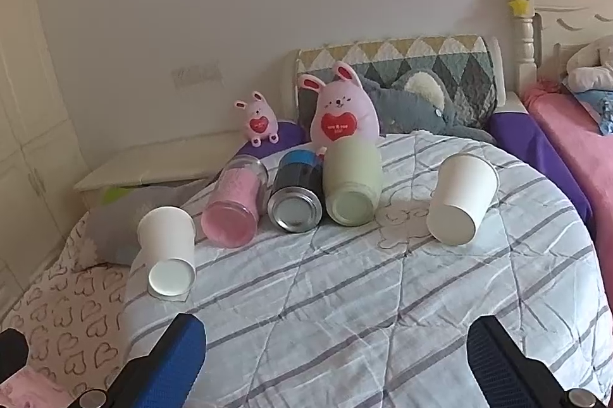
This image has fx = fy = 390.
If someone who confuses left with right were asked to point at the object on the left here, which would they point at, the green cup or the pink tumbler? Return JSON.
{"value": "the green cup"}

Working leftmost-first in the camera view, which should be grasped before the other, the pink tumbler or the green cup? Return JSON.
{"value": "the pink tumbler"}

